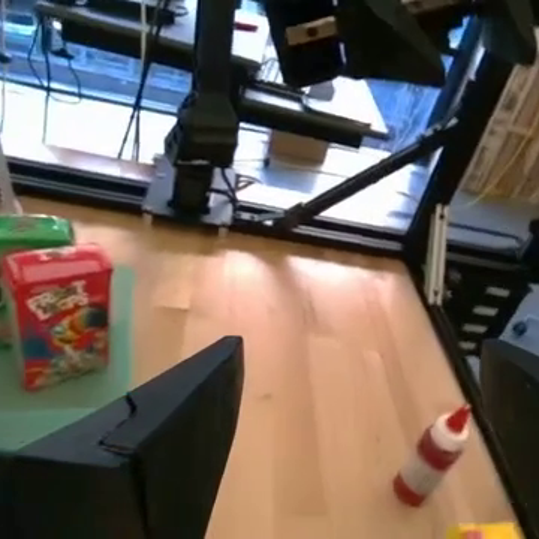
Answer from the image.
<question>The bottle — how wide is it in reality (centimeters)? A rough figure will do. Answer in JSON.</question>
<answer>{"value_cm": 3}</answer>
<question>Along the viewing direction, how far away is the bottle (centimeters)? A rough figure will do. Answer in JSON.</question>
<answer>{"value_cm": 40}</answer>
